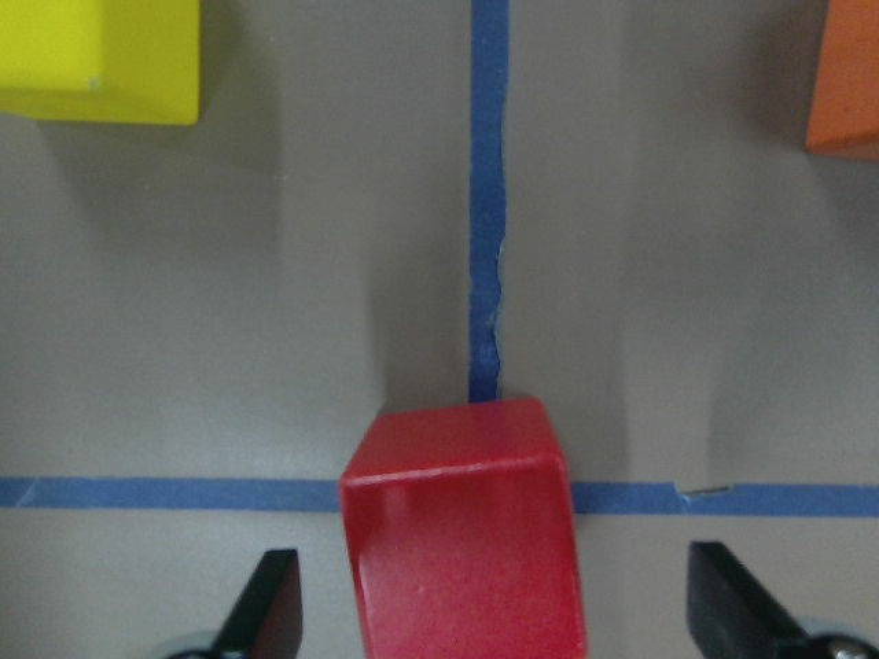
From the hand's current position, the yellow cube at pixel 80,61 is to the left.
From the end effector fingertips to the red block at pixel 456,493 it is 3.5cm.
